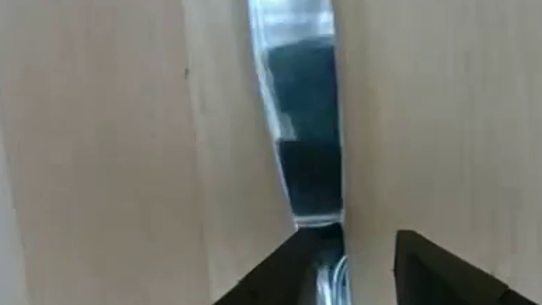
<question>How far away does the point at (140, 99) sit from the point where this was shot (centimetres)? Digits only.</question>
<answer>11.3</answer>
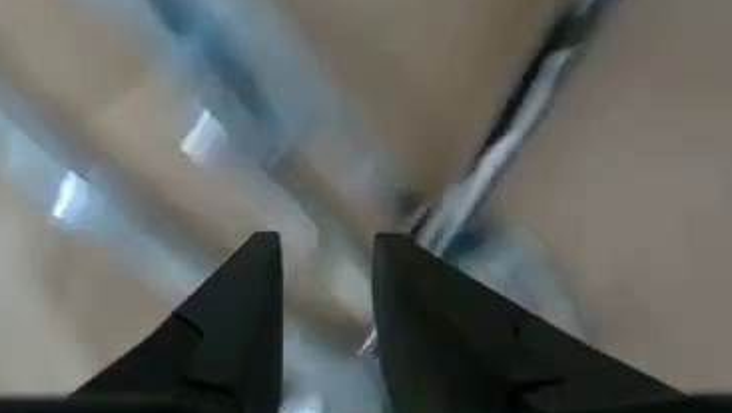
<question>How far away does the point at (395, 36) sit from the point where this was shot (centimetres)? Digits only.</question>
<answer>13.7</answer>
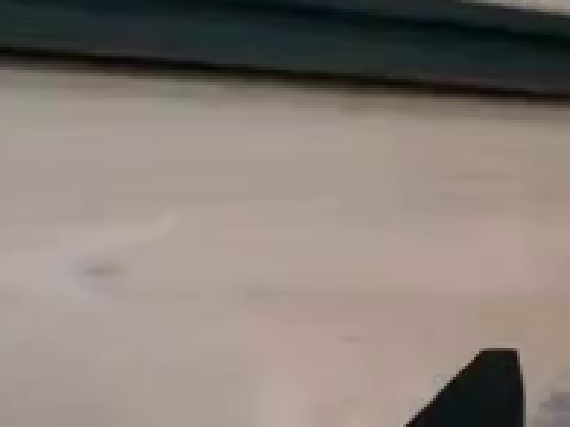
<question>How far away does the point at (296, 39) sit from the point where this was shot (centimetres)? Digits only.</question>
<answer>21.9</answer>
